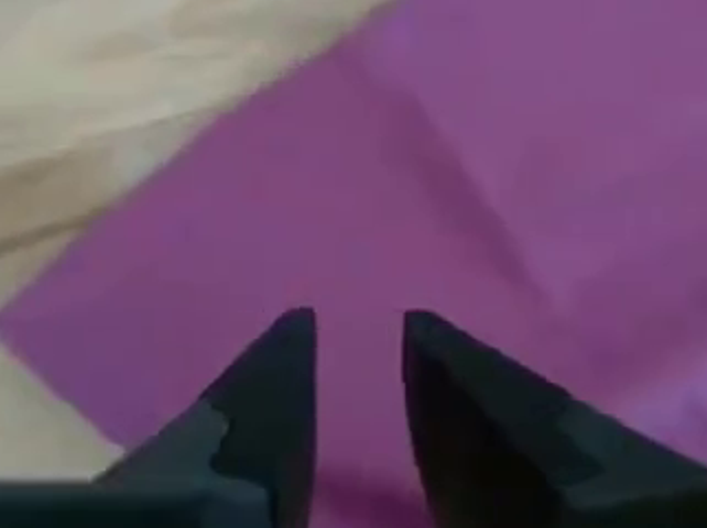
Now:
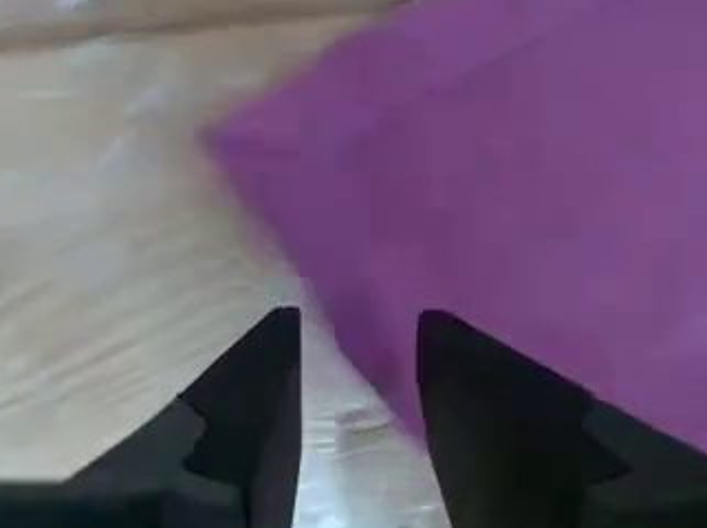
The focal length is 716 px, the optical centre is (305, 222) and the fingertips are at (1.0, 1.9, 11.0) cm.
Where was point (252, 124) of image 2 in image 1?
[30, 302]
